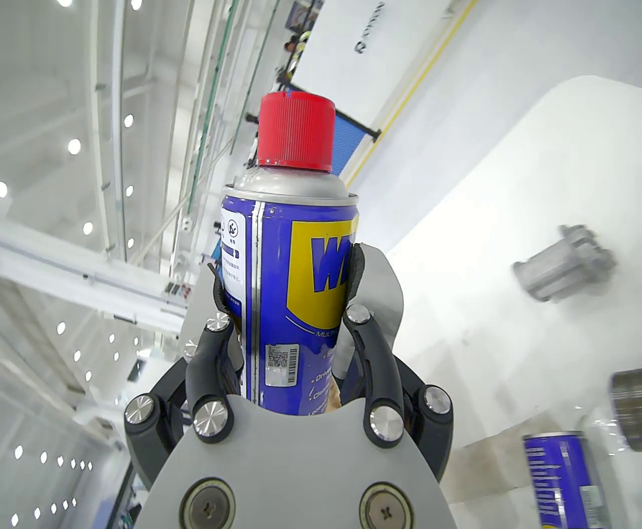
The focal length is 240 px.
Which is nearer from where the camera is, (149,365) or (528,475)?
(528,475)

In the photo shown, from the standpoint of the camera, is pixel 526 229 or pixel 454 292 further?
pixel 454 292

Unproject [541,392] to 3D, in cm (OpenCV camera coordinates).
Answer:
(22.2, 12.0, 20.0)

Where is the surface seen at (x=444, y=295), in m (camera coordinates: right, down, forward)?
(0.207, 0.051, 0.342)

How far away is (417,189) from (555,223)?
1.54 metres

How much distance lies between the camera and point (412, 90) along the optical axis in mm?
2134

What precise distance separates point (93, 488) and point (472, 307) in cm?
824.5

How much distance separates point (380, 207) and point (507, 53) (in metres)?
1.21

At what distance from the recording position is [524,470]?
0.19 metres

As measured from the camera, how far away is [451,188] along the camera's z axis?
4.263 feet

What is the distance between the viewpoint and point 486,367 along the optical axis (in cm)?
25.5

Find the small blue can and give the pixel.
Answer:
[558, 477]

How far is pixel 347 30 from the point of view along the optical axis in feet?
6.39

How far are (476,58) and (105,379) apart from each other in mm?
7915

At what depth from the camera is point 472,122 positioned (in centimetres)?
129.4

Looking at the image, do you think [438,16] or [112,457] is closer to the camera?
[438,16]

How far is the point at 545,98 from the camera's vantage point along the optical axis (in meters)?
0.28

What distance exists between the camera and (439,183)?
55.60 inches
